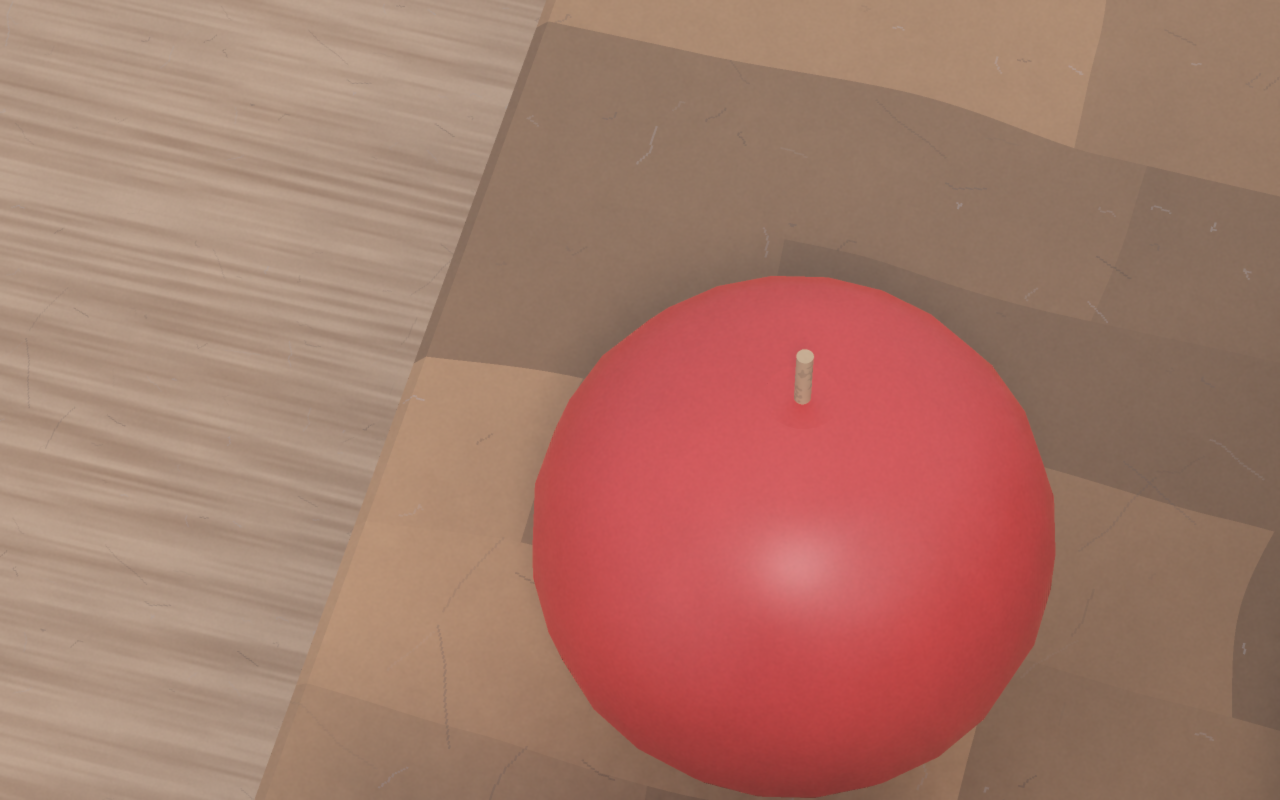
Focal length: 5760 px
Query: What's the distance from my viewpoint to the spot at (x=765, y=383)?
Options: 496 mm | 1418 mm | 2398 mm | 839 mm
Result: 839 mm
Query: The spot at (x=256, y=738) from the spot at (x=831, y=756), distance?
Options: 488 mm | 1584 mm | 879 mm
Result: 879 mm
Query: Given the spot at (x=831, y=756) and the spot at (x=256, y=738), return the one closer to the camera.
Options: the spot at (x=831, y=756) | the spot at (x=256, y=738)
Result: the spot at (x=831, y=756)
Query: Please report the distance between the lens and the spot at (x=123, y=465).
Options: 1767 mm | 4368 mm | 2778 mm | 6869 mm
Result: 1767 mm
